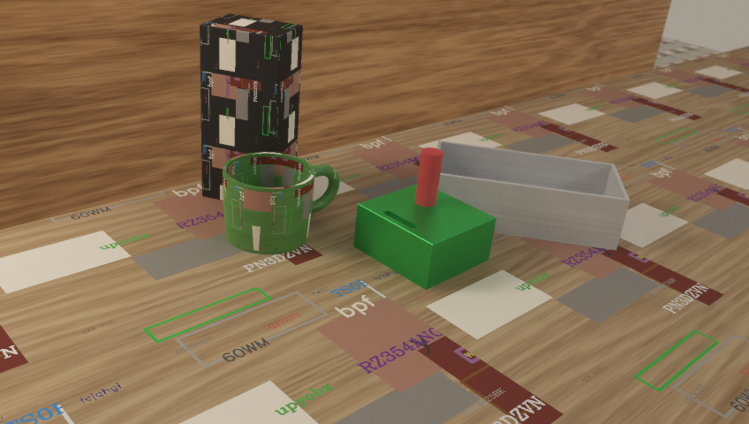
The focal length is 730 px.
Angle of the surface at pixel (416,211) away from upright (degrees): 90 deg
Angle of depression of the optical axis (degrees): 26 deg
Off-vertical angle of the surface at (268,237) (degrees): 4 deg
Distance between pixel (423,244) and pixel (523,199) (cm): 13.4 cm
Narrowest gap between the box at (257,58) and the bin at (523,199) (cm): 12.9 cm
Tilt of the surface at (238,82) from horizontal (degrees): 90 deg
